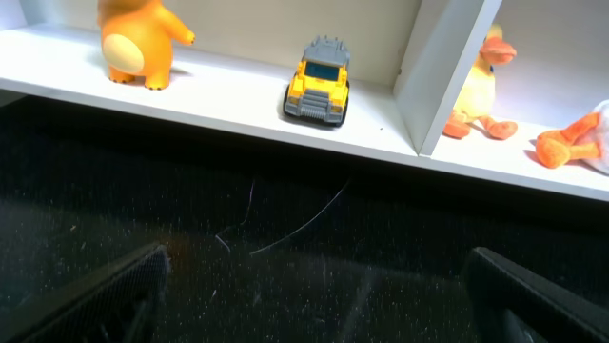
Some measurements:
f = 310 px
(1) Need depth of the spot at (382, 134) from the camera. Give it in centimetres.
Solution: 31.9 centimeters
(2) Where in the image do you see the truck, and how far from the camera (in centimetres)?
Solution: (319, 80), 28.7 centimeters
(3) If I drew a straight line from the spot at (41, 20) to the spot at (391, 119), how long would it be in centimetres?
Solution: 51.6 centimeters
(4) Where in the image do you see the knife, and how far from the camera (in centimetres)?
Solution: can't see any knife
